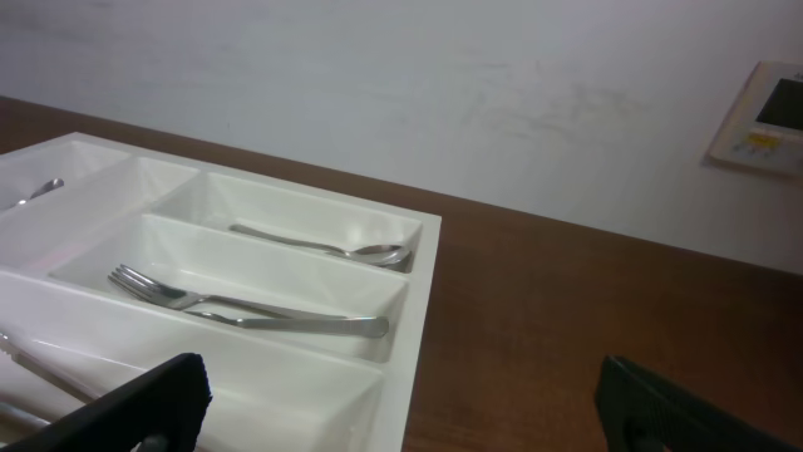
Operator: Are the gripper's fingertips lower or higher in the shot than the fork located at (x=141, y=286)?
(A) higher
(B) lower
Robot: (B)
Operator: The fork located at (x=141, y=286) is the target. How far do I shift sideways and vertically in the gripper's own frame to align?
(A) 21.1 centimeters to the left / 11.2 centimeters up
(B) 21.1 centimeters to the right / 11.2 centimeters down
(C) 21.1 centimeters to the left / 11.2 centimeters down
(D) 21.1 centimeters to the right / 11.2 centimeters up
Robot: (C)
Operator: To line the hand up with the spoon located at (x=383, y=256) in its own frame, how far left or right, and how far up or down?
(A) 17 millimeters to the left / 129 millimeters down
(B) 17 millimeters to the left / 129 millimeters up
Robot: (A)
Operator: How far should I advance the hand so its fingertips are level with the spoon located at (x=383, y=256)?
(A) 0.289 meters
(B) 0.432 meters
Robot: (A)
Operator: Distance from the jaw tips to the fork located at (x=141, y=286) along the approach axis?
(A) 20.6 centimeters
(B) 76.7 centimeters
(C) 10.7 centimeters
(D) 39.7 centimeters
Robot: (A)
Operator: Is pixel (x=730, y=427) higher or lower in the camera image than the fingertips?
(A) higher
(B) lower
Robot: (B)
